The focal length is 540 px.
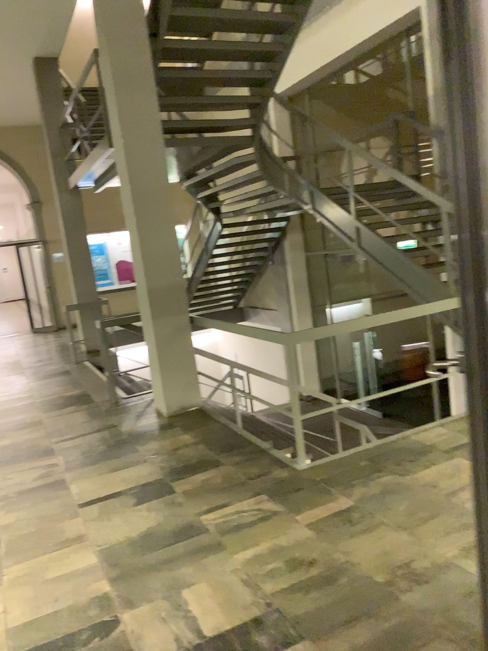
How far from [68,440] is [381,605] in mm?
3271

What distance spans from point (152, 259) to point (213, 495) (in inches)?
91.4

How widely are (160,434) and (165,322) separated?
1020 millimetres

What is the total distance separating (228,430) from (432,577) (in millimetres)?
2428

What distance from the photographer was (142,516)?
123 inches

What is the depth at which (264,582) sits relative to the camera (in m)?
2.37

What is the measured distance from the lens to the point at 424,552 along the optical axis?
96.3 inches

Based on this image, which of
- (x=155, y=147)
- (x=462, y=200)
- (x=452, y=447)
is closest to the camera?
(x=462, y=200)

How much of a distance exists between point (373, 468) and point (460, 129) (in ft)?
8.84

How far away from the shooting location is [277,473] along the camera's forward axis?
11.5 ft

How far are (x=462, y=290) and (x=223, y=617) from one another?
6.06 ft

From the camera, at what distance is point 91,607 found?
7.76 ft

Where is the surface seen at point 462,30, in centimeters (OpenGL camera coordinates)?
(47, 61, -114)

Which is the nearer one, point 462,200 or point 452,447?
point 462,200

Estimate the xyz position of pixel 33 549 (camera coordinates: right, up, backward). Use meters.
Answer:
(-1.14, -1.25, -2.93)

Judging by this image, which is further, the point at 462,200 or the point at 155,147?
the point at 155,147

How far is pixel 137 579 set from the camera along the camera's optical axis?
2.52 metres

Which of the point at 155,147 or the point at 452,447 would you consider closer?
the point at 452,447

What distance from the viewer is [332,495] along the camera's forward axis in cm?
311

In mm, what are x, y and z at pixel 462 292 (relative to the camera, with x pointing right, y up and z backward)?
(361, 43, -887)

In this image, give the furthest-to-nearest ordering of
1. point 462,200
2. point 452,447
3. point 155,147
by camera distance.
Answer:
point 155,147, point 452,447, point 462,200

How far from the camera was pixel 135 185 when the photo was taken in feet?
15.6

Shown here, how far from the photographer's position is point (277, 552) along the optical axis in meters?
2.60
